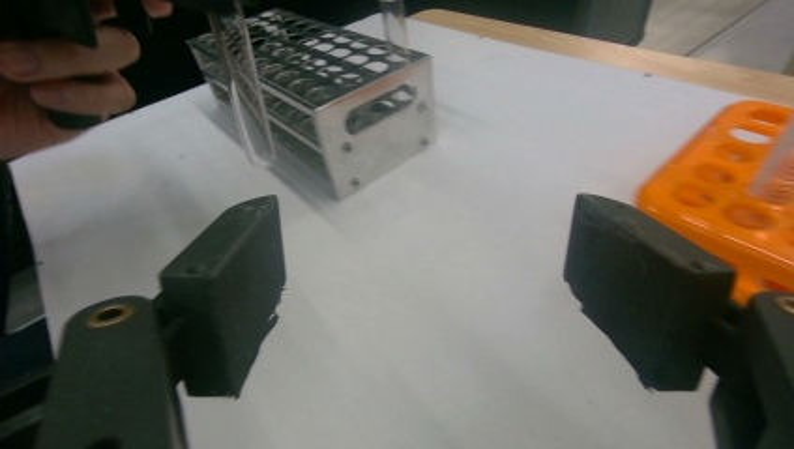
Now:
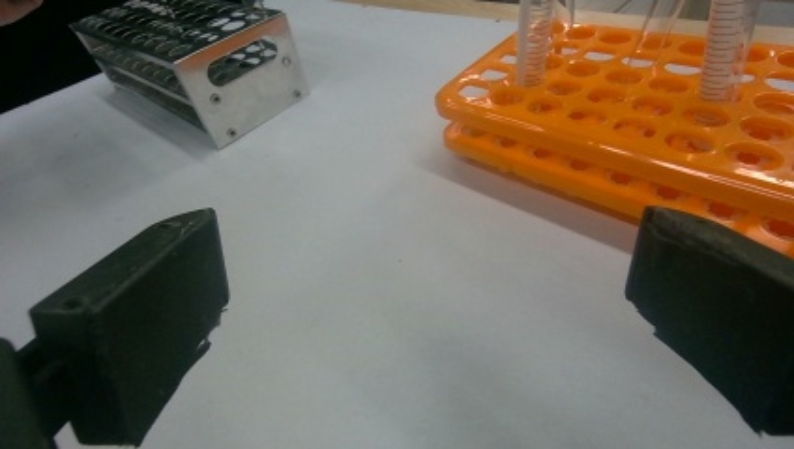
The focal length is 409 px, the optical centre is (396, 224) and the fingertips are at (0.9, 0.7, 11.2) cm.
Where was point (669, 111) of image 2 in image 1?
out of view
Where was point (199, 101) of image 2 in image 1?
[331, 151]
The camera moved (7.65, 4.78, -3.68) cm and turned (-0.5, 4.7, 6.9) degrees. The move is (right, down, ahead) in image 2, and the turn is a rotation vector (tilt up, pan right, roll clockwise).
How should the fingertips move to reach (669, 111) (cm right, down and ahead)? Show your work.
In image 1: out of view, so can't triangulate
Estimated depth ≈ 19.8 cm
Right of the camera ≈ 13.4 cm
Down from the camera ≈ -5.5 cm
Offset = (right, down, depth) - fingertips = (13.4, -5.5, 19.8) - (0.9, 0.7, 11.2) = (12.5, -6.2, 8.6) cm
If I closed now, would that point be between the fingertips? no
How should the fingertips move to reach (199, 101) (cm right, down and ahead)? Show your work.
In image 1: (331, 151)
Lens distortion: small
Corrected for the turn = (331, 151) rotated by (0.5, -4.7, -6.9) degrees = (287, 157)
Shift in x = 287 - 199 = 88 px
Pixels from centre = 287 - 396 = -109 px
Depth = (focal length × move right - pixels from centre × move ahead) / shift = (409 × 7.65 - (-109) × (-3.68)) / 88 = (3128.85 - 401.12) / 88 = 2727.73 / 88 = 31.0 cm
Right of the camera ≈ -15.1 cm
Down from the camera ≈ -9.4 cm
Offset = (right, down, depth) - fingertips = (-15.1, -9.4, 31.0) - (0.9, 0.7, 11.2) = (-16.0, -10.1, 19.8) cm
If I closed now, would that point be between the fingertips? no
